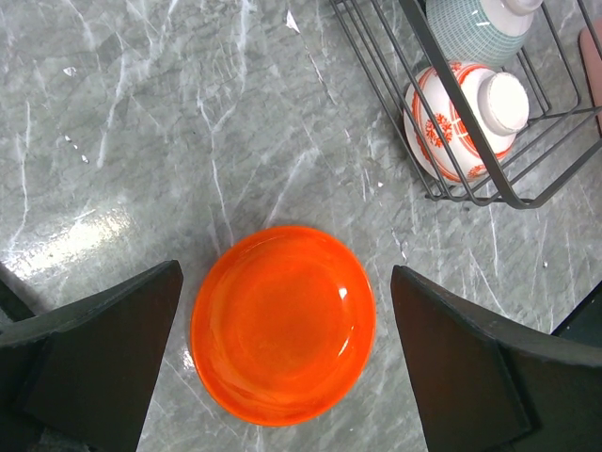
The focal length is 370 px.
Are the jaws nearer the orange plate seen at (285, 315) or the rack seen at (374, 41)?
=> orange plate
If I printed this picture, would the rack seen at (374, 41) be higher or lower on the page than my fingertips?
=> higher
